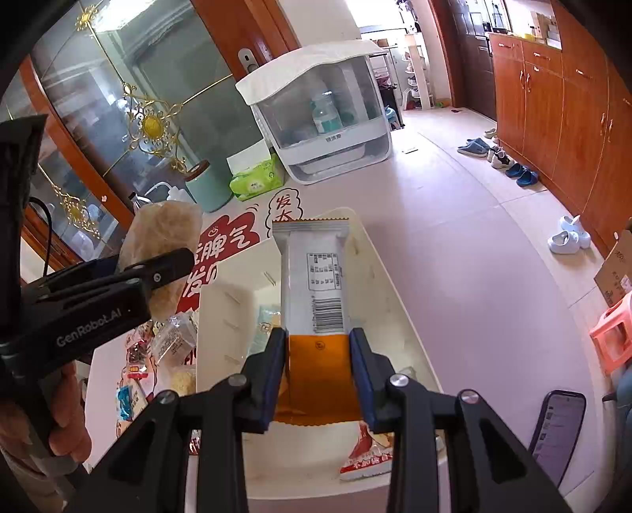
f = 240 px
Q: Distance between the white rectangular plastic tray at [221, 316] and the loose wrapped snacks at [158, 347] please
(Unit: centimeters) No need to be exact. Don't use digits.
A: Sixteen centimetres.
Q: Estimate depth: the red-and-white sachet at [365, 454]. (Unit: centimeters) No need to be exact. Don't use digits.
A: Seventeen centimetres.
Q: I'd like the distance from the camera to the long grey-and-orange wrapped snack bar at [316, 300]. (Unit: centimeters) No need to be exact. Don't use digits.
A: Twelve centimetres.
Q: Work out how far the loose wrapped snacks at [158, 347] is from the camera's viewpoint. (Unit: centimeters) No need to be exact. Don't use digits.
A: Thirty-five centimetres.
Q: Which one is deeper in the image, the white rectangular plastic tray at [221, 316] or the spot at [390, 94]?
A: The spot at [390, 94].
